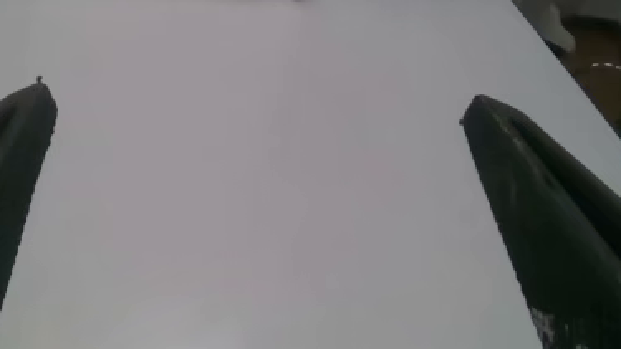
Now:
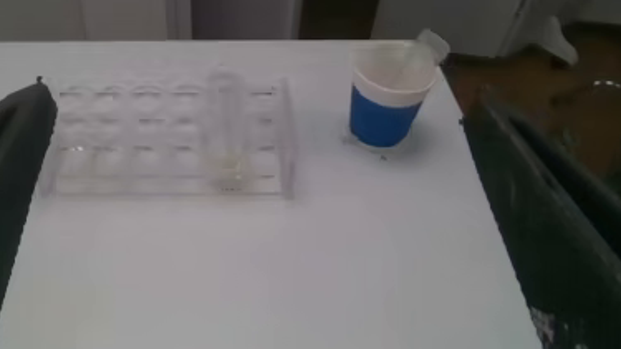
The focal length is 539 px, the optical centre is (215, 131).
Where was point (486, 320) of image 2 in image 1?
[509, 96]
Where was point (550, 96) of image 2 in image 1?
hidden
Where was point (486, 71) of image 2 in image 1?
hidden
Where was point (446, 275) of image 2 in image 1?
[465, 62]
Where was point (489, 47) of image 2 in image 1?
hidden
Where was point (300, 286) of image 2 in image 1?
[309, 59]
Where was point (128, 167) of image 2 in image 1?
out of view
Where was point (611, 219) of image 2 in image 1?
on the gripper
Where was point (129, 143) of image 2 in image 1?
out of view
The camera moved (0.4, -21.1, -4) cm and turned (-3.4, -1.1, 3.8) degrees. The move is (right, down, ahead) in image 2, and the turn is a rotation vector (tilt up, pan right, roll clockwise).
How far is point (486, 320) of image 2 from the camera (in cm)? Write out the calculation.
Same point in image 1: (509, 96)
Lens distortion: small
Corrected for the turn = (509, 96) rotated by (3.4, 1.1, -3.8) degrees = (521, 43)
Disparity in y = 43 − 320 = -277 px
Pixels from centre = 43 − 131 = -88 px
Depth = (focal length × move down − pixels from centre × move ahead) / disparity = (539 × (-21.1) − (-88) × (-4)) / (-277) = (-11372.9 − 352) / (-277) = -11724.9 / (-277) = 42.3 cm
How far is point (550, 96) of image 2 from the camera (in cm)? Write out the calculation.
Same point in image 1: hidden, so can't triangulate
Estimated depth ≈ 162.0 cm
